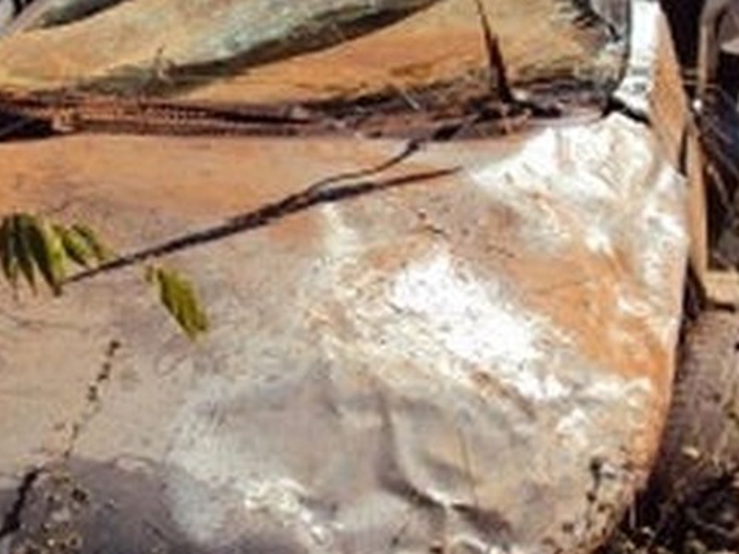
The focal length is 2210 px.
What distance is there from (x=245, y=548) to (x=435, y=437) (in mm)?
323

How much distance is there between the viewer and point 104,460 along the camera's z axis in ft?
10.2

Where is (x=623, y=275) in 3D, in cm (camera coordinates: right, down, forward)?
(40, 0, 348)

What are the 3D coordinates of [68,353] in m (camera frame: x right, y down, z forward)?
(-0.45, 0.12, 3.33)

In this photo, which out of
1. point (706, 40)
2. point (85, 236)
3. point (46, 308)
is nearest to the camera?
point (85, 236)

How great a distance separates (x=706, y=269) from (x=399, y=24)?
0.71 meters

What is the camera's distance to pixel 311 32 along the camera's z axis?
4.07 m

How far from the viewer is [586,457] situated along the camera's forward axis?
319 centimetres

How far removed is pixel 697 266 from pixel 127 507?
119 cm

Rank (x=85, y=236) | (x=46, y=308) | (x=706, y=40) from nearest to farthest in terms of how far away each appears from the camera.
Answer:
(x=85, y=236), (x=46, y=308), (x=706, y=40)

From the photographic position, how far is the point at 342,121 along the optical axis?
382 centimetres

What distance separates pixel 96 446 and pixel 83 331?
28 centimetres

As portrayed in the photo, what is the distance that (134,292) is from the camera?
344cm

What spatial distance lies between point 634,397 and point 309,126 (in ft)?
2.82

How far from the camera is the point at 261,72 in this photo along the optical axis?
13.2 ft

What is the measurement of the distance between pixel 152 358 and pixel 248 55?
95cm

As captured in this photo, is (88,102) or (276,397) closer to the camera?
(276,397)

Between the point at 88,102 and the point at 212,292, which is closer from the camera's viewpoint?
the point at 212,292

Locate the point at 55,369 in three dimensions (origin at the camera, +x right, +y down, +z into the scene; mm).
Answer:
(-470, 139, 3299)

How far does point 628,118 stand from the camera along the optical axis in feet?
12.3

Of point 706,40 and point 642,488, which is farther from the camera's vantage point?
point 706,40

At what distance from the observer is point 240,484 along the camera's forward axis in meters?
3.08

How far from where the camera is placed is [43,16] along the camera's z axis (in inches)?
176
